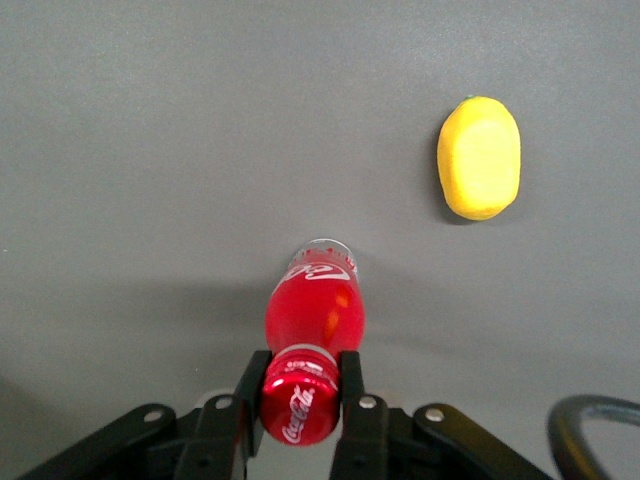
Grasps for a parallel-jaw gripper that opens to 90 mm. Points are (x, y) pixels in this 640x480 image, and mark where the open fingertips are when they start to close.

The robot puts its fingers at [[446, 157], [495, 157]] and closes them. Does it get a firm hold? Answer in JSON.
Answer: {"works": false, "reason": "too_narrow"}

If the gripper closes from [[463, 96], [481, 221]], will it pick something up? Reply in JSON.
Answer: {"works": true}

